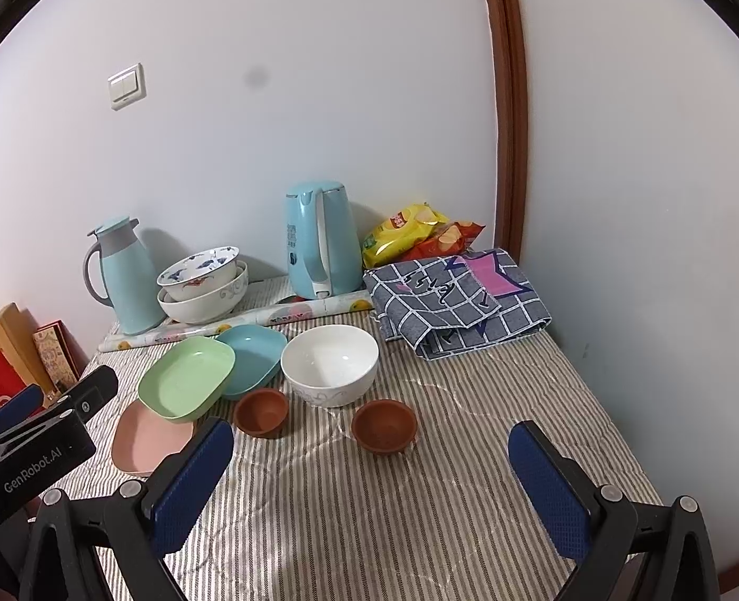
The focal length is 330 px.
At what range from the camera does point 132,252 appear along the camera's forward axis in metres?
0.528

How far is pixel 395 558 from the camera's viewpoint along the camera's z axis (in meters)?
0.229

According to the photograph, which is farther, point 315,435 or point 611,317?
point 611,317

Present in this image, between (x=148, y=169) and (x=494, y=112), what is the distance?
30.33 inches

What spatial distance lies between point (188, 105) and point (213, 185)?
19.2cm

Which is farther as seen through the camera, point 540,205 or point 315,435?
point 540,205

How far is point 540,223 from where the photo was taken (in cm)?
62.6

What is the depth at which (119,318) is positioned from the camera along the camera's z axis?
1.810 feet

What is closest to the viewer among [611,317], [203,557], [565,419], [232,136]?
[203,557]

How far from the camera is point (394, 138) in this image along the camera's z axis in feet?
2.033

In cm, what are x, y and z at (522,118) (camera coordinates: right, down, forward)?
(32.5, -40.0, 56.3)

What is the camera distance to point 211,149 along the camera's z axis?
56.1cm

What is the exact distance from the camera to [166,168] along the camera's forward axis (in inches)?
21.84

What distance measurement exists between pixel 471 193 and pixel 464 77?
27.8cm

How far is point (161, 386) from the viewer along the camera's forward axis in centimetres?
39.3

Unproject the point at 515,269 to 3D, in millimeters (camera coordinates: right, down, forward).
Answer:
(259, -60, 537)

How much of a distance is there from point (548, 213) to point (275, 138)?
1.896 feet

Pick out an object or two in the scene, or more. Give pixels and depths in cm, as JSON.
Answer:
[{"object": "white bowl", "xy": [329, 365], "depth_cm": 43.7}, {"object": "striped cloth", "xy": [365, 538], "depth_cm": 25.0}]
